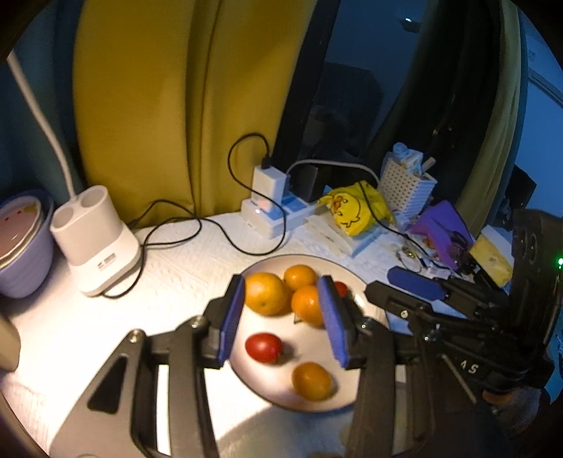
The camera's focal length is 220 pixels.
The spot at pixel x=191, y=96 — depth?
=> Its depth is about 19.4 cm.
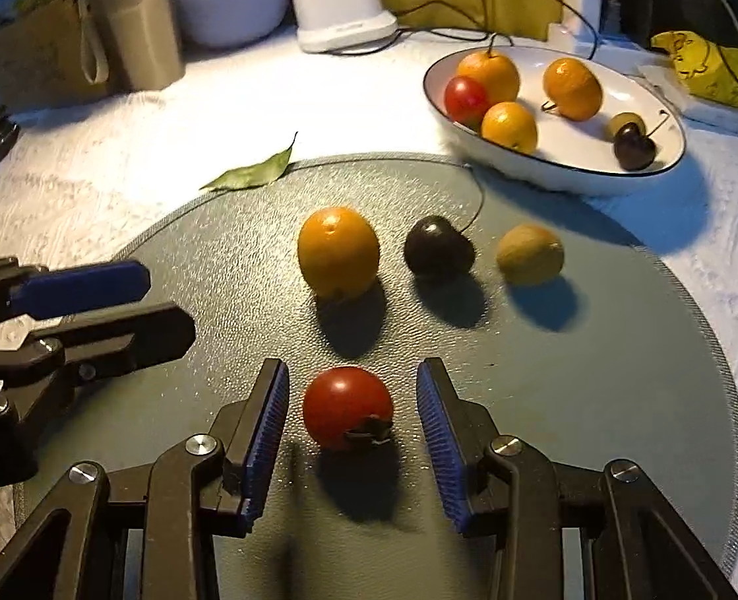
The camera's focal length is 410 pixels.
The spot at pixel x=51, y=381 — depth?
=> Its depth is about 7.7 cm.
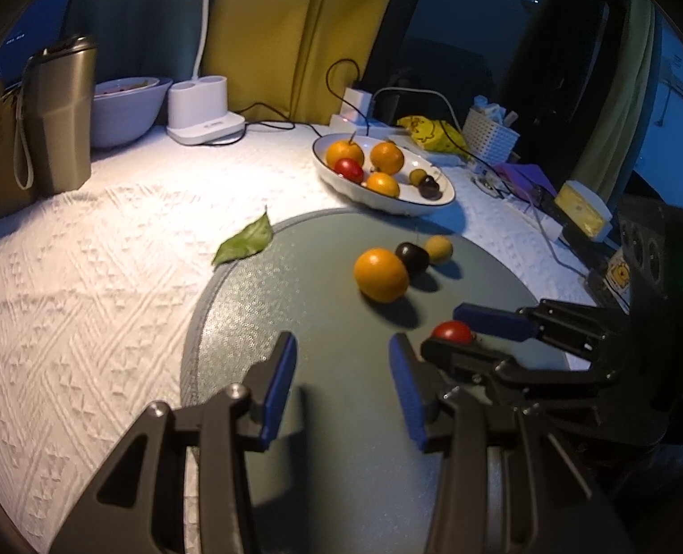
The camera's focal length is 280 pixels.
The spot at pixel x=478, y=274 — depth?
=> Its depth is about 24.0 cm.
